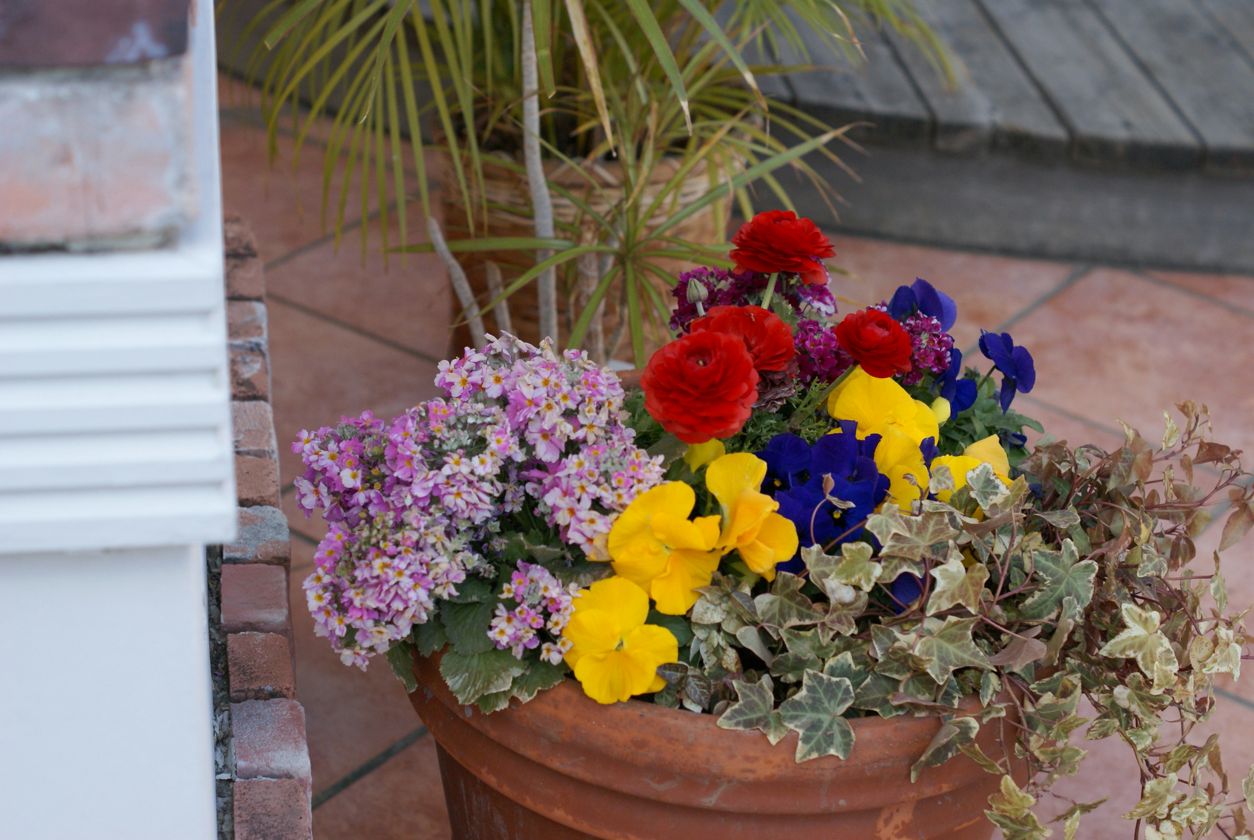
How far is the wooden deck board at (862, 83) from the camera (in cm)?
382.2
